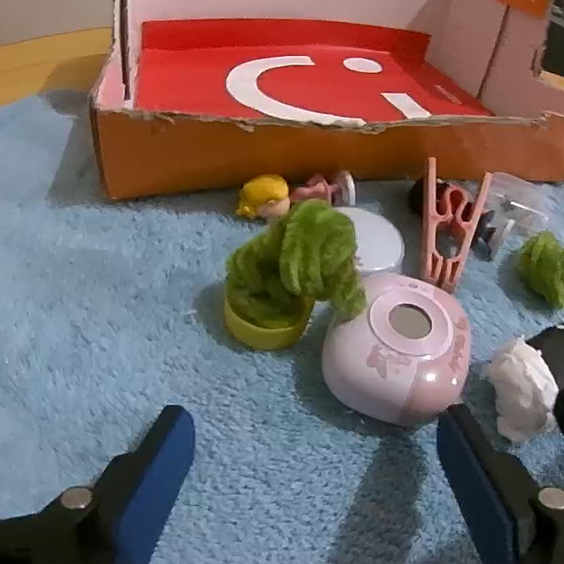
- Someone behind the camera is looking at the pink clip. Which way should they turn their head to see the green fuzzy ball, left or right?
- Right
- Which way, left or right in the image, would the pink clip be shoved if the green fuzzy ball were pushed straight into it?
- Left
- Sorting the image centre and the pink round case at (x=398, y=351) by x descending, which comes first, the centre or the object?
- The object
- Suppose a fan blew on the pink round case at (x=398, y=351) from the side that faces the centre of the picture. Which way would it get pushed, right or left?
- Right
